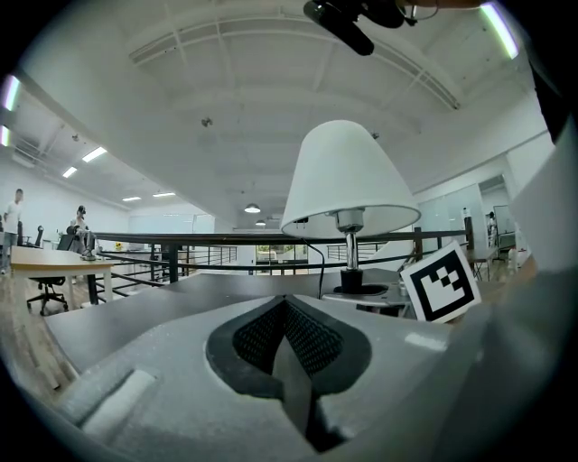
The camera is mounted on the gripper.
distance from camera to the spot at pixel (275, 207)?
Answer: 713.5 cm
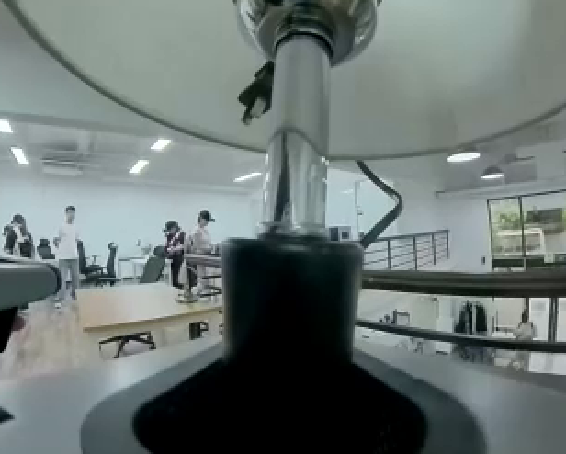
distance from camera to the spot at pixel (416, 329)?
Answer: 98.0 cm
